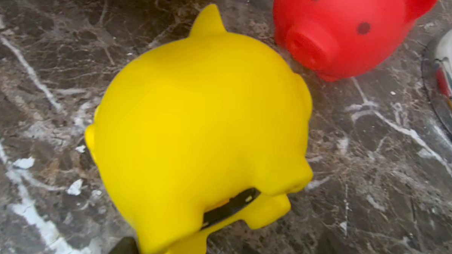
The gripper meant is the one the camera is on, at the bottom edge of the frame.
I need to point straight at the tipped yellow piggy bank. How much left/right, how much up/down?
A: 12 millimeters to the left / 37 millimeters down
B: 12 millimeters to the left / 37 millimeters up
B
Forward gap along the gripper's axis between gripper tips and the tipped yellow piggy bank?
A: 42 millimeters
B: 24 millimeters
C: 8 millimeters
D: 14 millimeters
B
